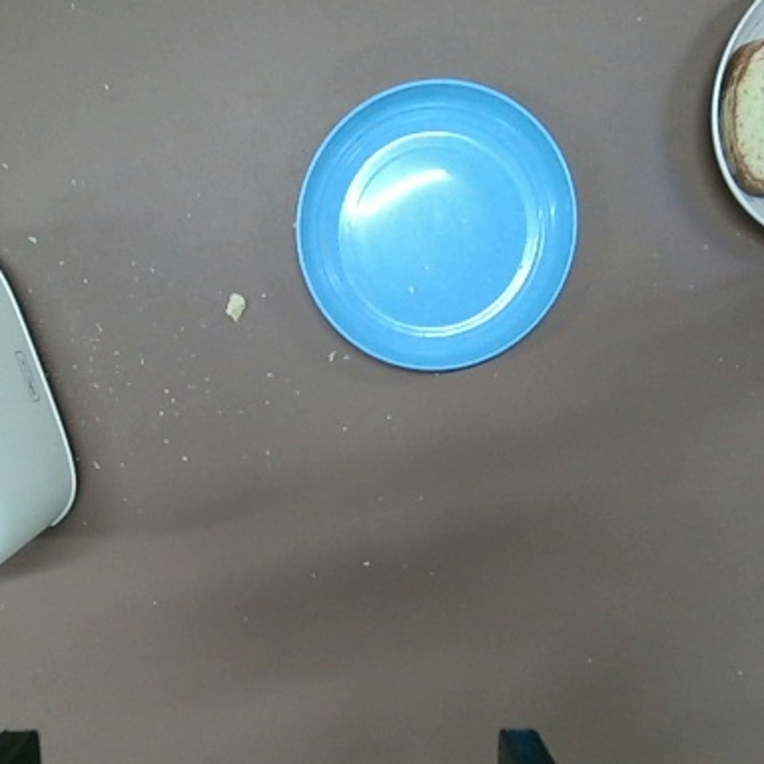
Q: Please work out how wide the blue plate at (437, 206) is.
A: My estimate is 0.198 m.
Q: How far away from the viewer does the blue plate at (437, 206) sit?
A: About 0.558 m from the camera.
